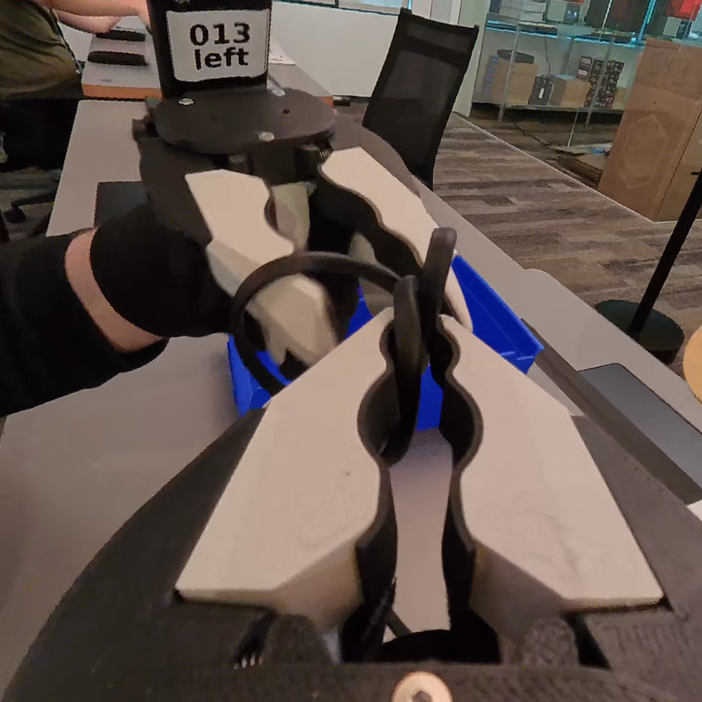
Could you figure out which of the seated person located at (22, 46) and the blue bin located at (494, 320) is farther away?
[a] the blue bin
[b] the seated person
b
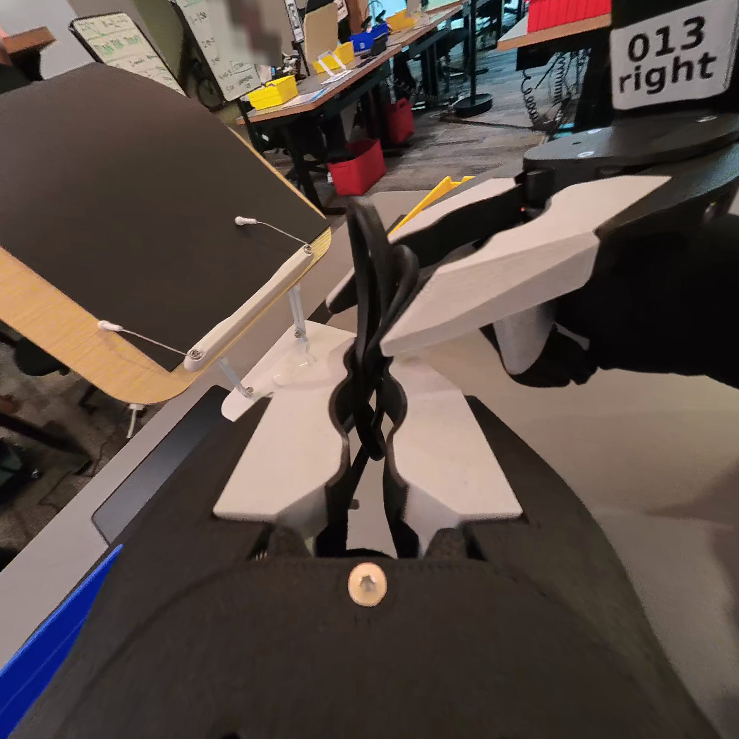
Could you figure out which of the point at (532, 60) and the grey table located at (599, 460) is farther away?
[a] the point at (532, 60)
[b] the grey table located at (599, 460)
a
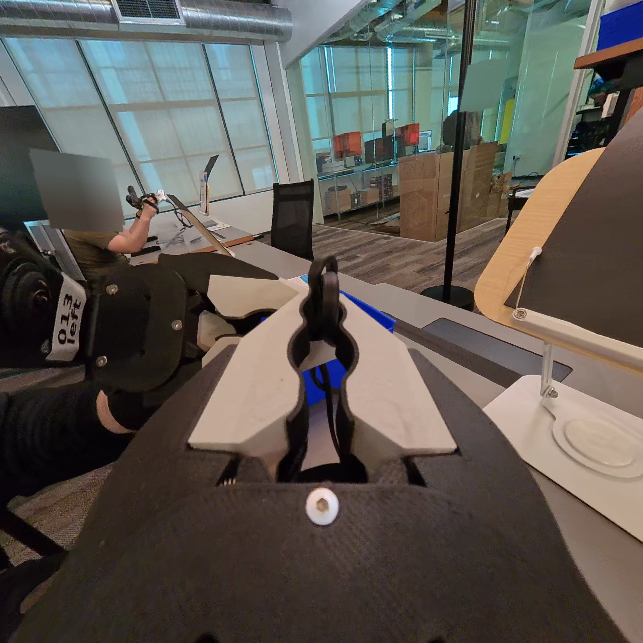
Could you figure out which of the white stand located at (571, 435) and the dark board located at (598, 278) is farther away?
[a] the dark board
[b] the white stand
b
